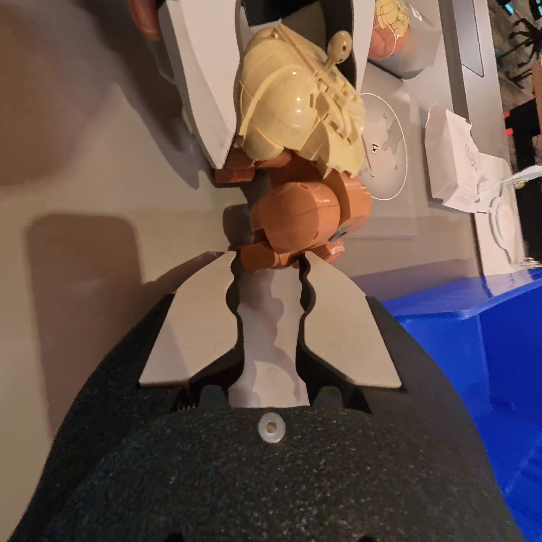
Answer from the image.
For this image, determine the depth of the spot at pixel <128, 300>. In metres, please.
around 0.132 metres
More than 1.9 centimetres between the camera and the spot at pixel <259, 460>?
yes
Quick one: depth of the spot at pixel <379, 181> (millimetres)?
around 241 millimetres
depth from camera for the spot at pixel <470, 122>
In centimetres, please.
around 35.7 centimetres
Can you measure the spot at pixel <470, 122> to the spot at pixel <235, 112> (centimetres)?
around 44.9 centimetres
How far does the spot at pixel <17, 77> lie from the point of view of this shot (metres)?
around 0.116 metres
